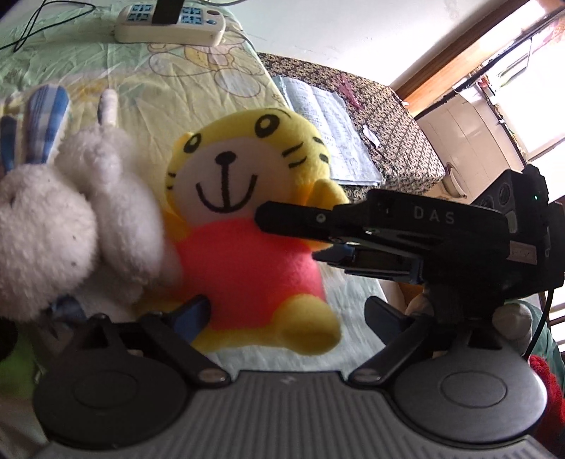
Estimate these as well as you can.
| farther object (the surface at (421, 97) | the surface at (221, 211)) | surface at (421, 97) |
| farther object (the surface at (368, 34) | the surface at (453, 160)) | surface at (453, 160) |
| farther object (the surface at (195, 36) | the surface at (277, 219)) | surface at (195, 36) |
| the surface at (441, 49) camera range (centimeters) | 78 |
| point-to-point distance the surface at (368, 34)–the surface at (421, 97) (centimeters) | 58 |
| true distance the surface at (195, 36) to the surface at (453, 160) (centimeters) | 235 |
